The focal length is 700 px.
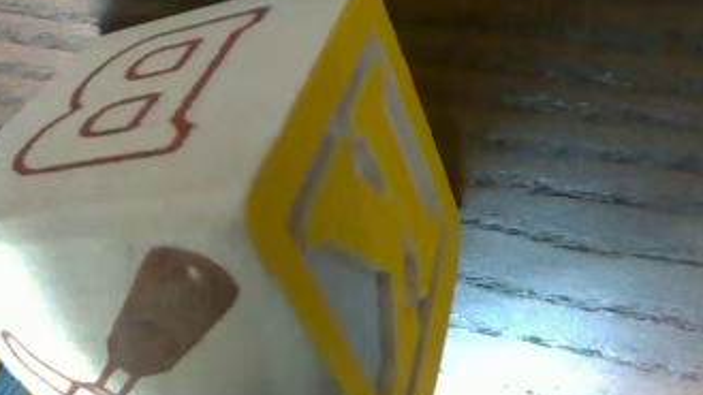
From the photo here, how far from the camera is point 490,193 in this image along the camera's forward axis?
0.07 meters

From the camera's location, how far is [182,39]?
0.06m

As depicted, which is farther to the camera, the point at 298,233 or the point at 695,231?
the point at 695,231

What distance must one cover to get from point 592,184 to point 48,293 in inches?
1.85

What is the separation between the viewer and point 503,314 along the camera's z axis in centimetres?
8.0

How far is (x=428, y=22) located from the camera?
0.06 meters

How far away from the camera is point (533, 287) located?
76 millimetres

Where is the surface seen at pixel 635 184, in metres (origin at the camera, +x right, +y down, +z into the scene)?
(0.025, -0.001, 0.064)

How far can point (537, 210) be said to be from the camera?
6.8cm

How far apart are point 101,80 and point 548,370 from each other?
6.0cm

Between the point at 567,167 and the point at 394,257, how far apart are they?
1.9cm

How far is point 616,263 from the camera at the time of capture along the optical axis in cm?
7.1

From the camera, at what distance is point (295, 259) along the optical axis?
43 mm

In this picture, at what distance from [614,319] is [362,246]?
3.8 cm

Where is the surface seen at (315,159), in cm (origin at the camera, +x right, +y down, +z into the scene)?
(-0.2, -0.3, 4.6)

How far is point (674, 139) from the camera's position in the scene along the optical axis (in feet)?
0.20

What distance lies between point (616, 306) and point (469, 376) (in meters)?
0.02

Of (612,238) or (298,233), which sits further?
(612,238)

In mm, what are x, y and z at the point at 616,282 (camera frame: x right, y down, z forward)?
(26, 8, 73)

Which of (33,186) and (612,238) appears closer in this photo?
(33,186)
